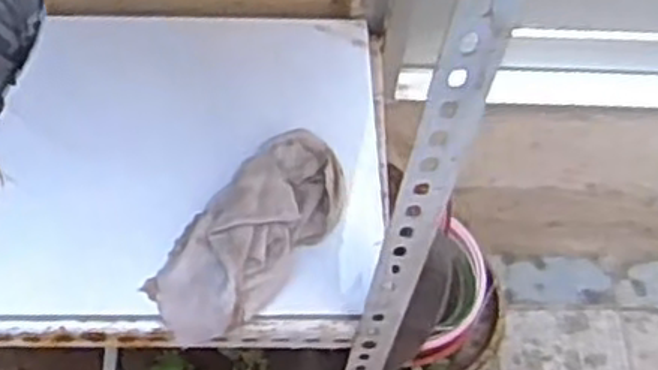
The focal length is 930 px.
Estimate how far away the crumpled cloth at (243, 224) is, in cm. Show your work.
Endpoints: (330, 147), (169, 331)
Actual size ≈ 19.7 cm
Size in the image = √((330 − 169)² + (331 − 147)²) = 244 px
Distance from the camera = focal length × actual size / size in the image = 930 × 19.7 / 244 = 75.1 cm
